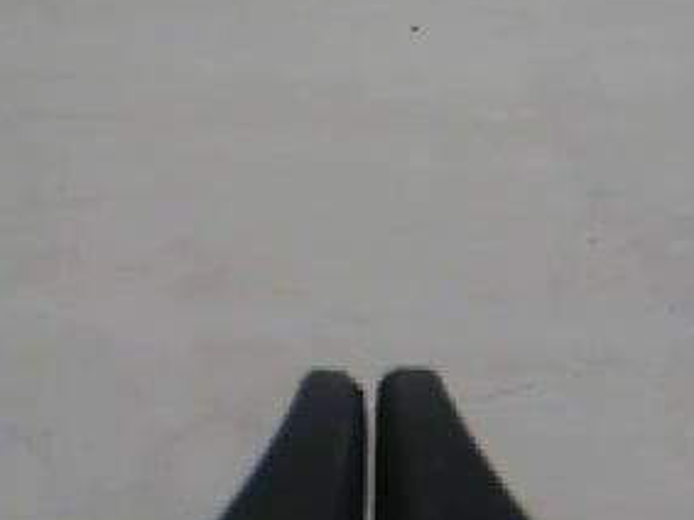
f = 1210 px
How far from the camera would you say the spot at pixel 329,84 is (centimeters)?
48.7

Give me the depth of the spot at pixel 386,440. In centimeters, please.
10.3

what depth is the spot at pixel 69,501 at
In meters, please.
0.325

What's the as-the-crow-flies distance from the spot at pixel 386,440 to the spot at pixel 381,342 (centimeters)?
27.1

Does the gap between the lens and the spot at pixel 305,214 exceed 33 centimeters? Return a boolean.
true

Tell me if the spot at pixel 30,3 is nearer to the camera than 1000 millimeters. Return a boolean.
true

